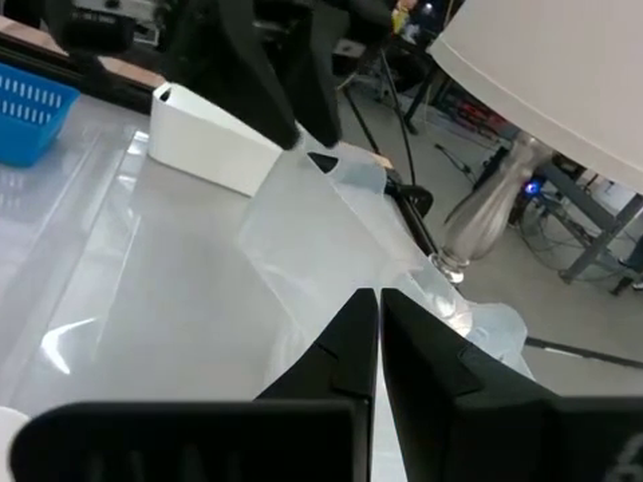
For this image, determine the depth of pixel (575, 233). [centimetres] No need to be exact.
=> 322 cm or so.
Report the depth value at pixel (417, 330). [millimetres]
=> Roughly 81 mm from the viewpoint.
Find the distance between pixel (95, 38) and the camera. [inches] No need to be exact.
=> About 8 in from the camera.
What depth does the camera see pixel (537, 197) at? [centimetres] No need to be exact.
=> Roughly 338 cm from the viewpoint.
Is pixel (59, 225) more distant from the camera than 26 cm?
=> yes
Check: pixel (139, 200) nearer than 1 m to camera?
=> yes
